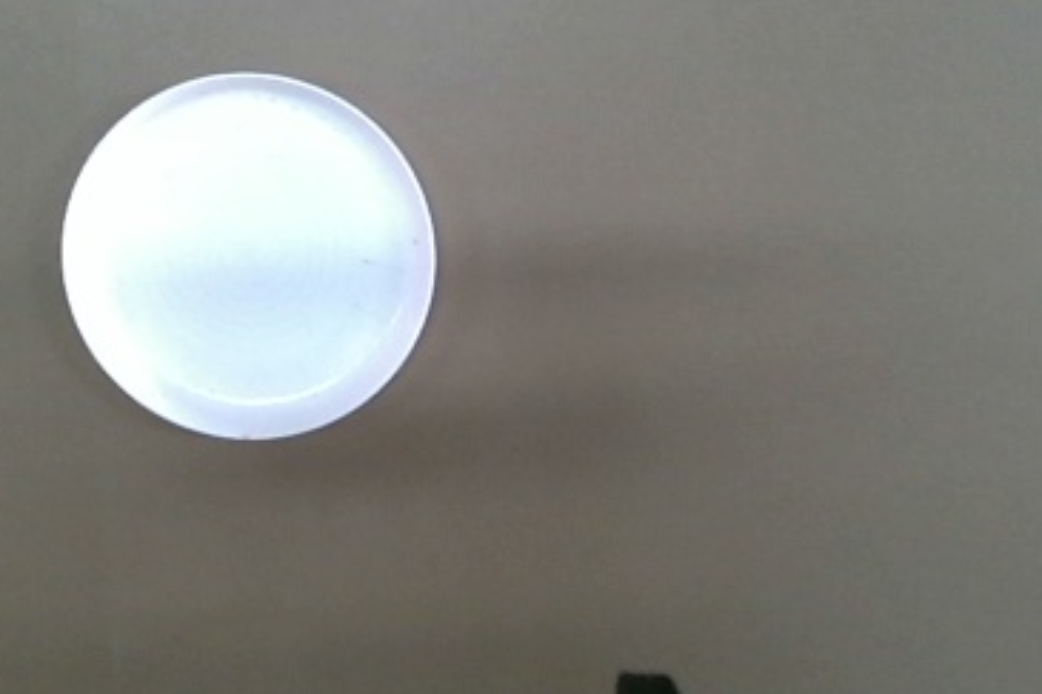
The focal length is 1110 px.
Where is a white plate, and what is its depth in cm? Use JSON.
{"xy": [246, 255], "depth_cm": 56.6}
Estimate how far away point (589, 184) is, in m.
0.56
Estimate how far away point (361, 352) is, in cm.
57.5
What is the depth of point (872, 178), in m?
0.56
